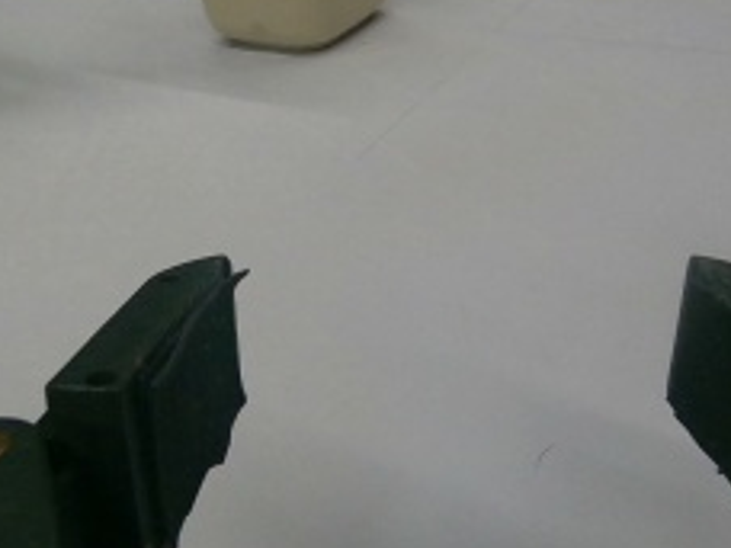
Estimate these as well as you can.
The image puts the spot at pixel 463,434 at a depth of 6.3 in.
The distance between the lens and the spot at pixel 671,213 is 8.5 in.
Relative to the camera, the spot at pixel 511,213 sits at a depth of 8.9 in.
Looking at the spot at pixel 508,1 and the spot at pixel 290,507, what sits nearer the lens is the spot at pixel 290,507.
